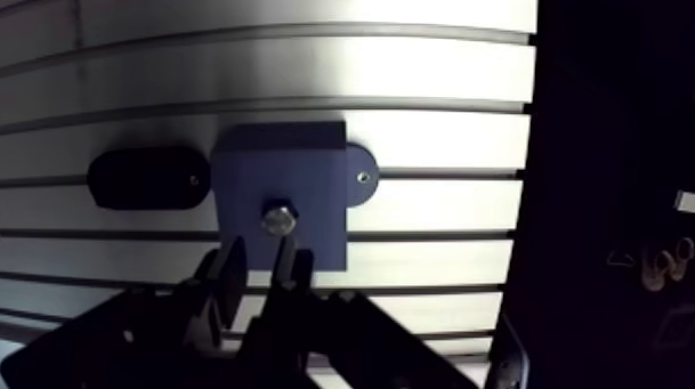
Of the point at (568, 362) and the point at (129, 119), which lies nearer to the camera? -> point at (129, 119)
Of the point at (225, 223) and the point at (587, 373), which lies nearer to the camera? -> point at (225, 223)
Of the point at (420, 264) and the point at (572, 377), which lies nearer to the camera? -> point at (420, 264)
Let me know the depth of the point at (680, 302). (Unit: m) -> 1.57
